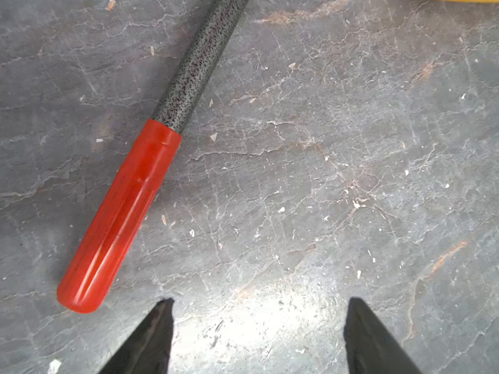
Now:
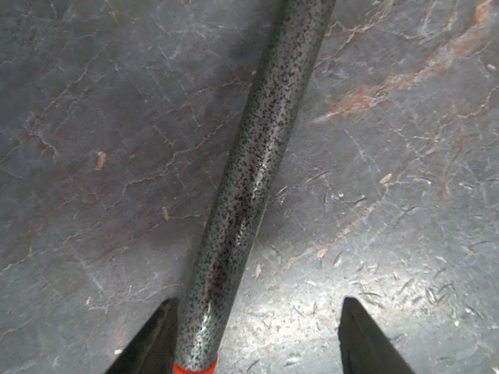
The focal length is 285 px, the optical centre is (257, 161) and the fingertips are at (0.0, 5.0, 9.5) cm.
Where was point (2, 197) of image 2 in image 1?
[25, 7]
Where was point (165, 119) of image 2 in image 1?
out of view
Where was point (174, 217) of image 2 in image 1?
[158, 55]
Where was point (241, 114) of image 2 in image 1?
[210, 5]
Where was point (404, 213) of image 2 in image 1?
[301, 87]
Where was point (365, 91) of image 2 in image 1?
[284, 14]
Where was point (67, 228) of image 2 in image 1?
[75, 42]
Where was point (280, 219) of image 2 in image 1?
[228, 73]
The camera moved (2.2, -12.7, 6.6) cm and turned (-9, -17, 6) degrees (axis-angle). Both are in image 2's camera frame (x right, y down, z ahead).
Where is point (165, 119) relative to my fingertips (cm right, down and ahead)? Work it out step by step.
In image 1: out of view, so can't triangulate
Estimated depth ≈ 13.9 cm
Right of the camera = (x - centre x) × depth / focal length = (165 - 257) × 13.9 / 285 = -4.5 cm
Down from the camera = (y - centre y) × depth / focal length = (119 - 161) × 13.9 / 285 = -2.0 cm
From the fingertips = (right, down, depth) - fingertips = (-4.5, -2.0, 13.9) - (0.0, 5.0, 9.5) = (-4.5, -7.0, 4.4) cm
Is that point where the fingertips would close? no
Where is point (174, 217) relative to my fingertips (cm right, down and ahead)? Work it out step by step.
In image 1: (158, 55)
Lens distortion: small
With the camera's turn undone = (158, 55) rotated by (9, 17, -6) degrees = (230, 16)
Parallax in y = 16 - 217 = -201 px
Pixels from centre = 16 - 161 = -145 px
Depth = (focal length × move down - pixels from centre × move ahead) / parallax = (285 × (-12.7) - (-145) × 6.6) / (-201) = (-3619.5 - (-957)) / (-201) = -2662.5 / (-201) = 13.2 cm
Right of the camera = (x - centre x) × depth / focal length = (174 - 257) × 13.2 / 285 = -3.8 cm
Down from the camera = (y - centre y) × depth / focal length = (217 - 161) × 13.2 / 285 = 2.6 cm
From the fingertips = (right, down, depth) - fingertips = (-3.8, 2.6, 13.2) - (0.0, 5.0, 9.5) = (-3.8, -2.4, 3.7) cm
Is that point where the fingertips would close? no
